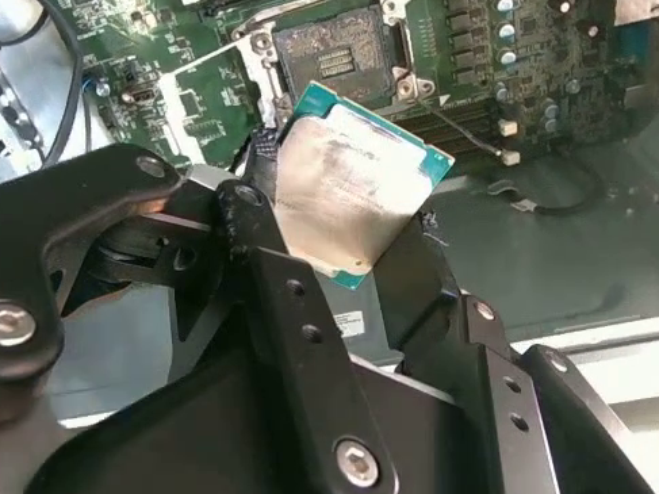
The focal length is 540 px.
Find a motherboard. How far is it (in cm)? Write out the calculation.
Position in the image: (489, 22)
Endpoints: (80, 38), (648, 38)
Span in pixels = 648 - 80 = 568 px
Real span ≈ 30.5 cm
Depth = focal length · real span / span in pixels = 540 · 30.5 / 568 = 29.0 cm
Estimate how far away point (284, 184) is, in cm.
14.3
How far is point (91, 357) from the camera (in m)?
0.29
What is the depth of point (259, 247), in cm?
9.7
